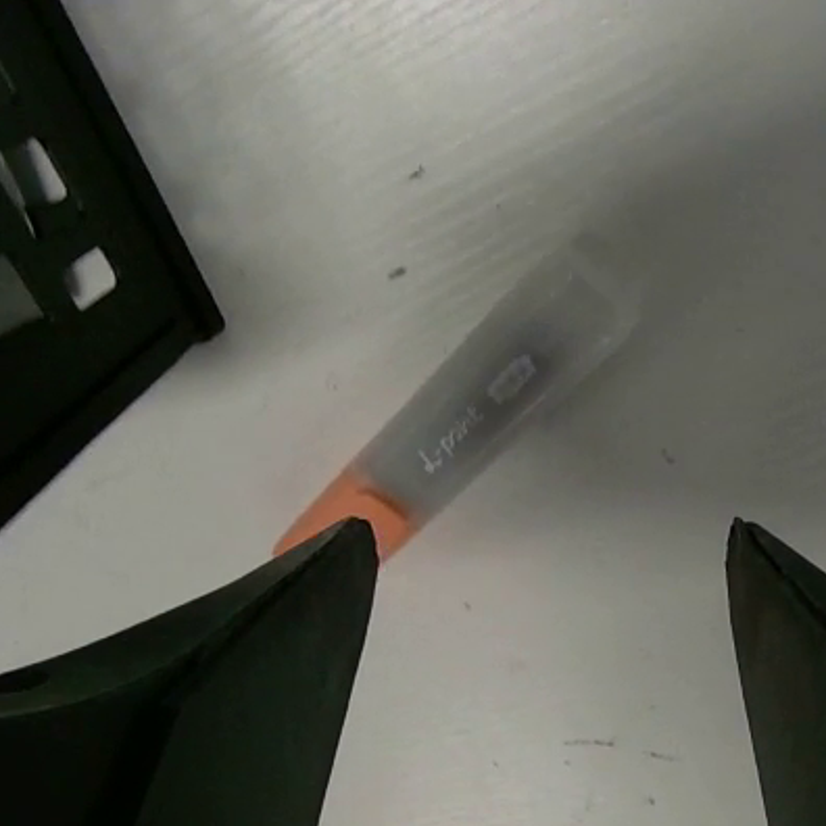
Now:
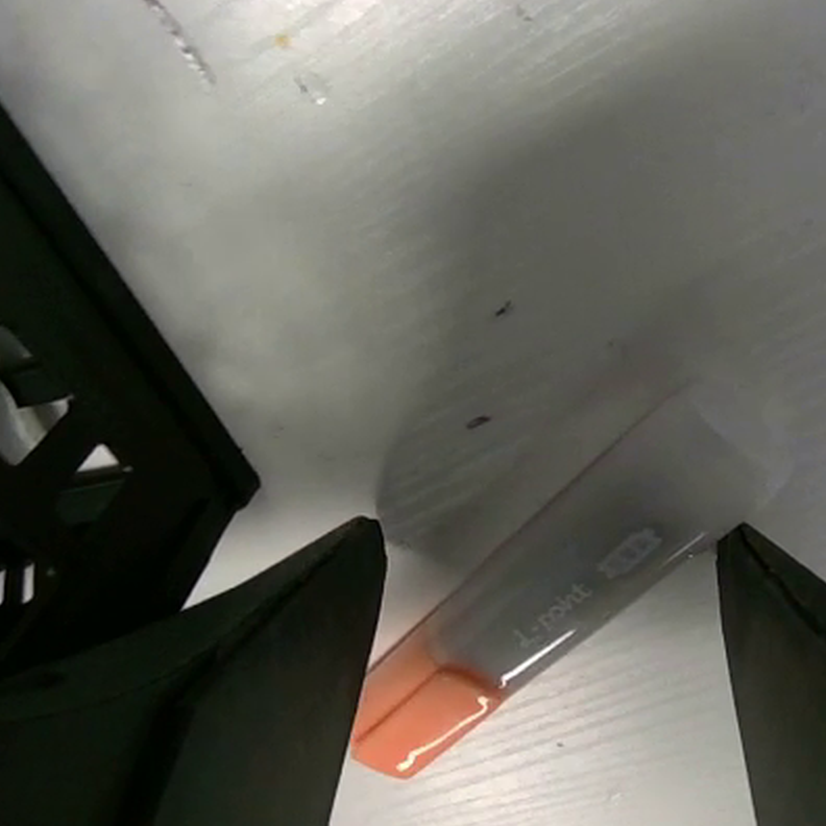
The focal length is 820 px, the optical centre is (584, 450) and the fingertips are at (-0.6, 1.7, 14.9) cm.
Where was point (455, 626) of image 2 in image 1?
[374, 455]
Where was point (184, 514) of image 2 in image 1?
[150, 333]
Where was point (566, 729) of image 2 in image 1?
[472, 584]
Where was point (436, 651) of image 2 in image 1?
[358, 477]
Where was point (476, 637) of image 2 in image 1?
[389, 460]
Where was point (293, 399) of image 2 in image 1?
[253, 247]
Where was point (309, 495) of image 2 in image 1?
[262, 337]
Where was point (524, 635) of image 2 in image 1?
[428, 458]
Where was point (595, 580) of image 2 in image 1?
[486, 405]
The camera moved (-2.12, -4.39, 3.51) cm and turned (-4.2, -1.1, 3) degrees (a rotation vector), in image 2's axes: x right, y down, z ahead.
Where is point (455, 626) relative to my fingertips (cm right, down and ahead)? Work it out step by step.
Same point in image 1: (374, 455)
Lens distortion: small
Corrected for the turn = (374, 455) rotated by (4.2, 1.1, -3) degrees = (389, 406)
Parallax in y = 406 - 626 = -220 px
Pixels from centre = 406 - 450 = -44 px
Depth = (focal length * move down - pixels from centre * move ahead) / parallax = (820 * (-4.39) - (-44) * 3.51) / (-220) = (-3599.8 - (-154.44)) / (-220) = -3445.36 / (-220) = 15.7 cm
Right of the camera = (x - centre x) * depth / focal length = (455 - 584) * 15.7 / 820 = -2.5 cm
Down from the camera = (y - centre y) * depth / focal length = (626 - 450) * 15.7 / 820 = 3.4 cm
From the fingertips = (right, down, depth) - fingertips = (-2.5, 3.4, 15.7) - (-0.6, 1.7, 14.9) = (-1.9, 1.7, 0.8) cm
Between the fingers? maybe
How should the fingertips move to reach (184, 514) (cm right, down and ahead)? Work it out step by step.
Same point in image 1: (150, 333)
Lens distortion: small
Corrected for the turn = (150, 333) rotated by (4.2, 1.1, -3) degrees = (158, 295)
Parallax in y = 295 - 514 = -219 px
Pixels from centre = 295 - 450 = -155 px
Depth = (focal length * move down - pixels from centre * move ahead) / parallax = (820 * (-4.39) - (-155) * 3.51) / (-219) = (-3599.8 - (-544.05)) / (-219) = -3055.75 / (-219) = 14.0 cm
Right of the camera = (x - centre x) * depth / focal length = (184 - 584) * 14.0 / 820 = -6.8 cm
Down from the camera = (y - centre y) * depth / focal length = (514 - 450) * 14.0 / 820 = 1.1 cm
From the fingertips = (right, down, depth) - fingertips = (-6.8, 1.1, 14.0) - (-0.6, 1.7, 14.9) = (-6.2, -0.6, -0.9) cm
Between the fingers? no
